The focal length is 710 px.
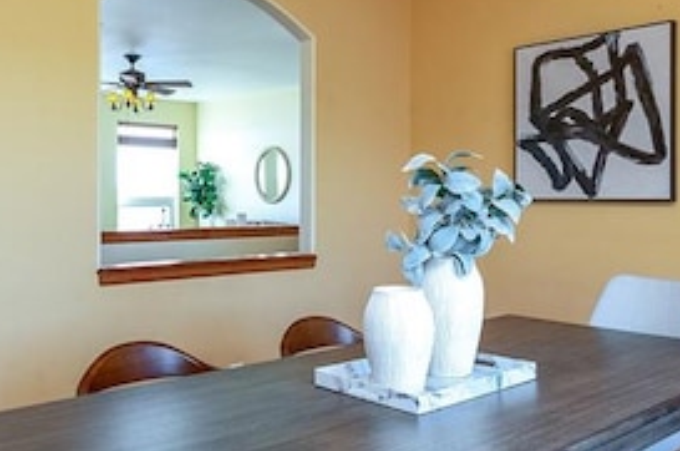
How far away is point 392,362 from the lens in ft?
4.89

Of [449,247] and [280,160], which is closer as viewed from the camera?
[449,247]

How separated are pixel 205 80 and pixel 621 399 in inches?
281

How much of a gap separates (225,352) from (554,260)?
160 centimetres

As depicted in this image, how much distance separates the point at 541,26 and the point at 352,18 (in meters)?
0.96

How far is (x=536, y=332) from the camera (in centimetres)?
230

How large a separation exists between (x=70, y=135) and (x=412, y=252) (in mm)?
1669

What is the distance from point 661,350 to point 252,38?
4661mm

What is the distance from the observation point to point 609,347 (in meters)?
2.08

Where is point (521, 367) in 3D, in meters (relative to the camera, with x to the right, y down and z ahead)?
(0.43, 0.34, 1.73)

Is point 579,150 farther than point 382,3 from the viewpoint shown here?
No

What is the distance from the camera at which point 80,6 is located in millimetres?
2680

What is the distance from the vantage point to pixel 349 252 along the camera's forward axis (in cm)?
377

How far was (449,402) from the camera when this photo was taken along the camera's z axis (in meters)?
1.50

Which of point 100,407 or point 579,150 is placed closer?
point 100,407

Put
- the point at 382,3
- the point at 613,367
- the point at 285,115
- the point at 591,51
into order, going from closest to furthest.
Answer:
the point at 613,367
the point at 591,51
the point at 382,3
the point at 285,115

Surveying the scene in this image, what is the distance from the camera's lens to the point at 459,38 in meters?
3.79

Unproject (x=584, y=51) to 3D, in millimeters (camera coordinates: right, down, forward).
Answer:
(1091, -786, 3238)

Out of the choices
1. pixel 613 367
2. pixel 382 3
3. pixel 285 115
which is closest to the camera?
pixel 613 367

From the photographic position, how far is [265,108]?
9046 mm

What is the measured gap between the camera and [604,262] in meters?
3.25

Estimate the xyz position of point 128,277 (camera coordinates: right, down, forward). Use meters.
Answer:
(-0.86, 0.21, 2.86)

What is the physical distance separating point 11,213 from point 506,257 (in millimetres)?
2288
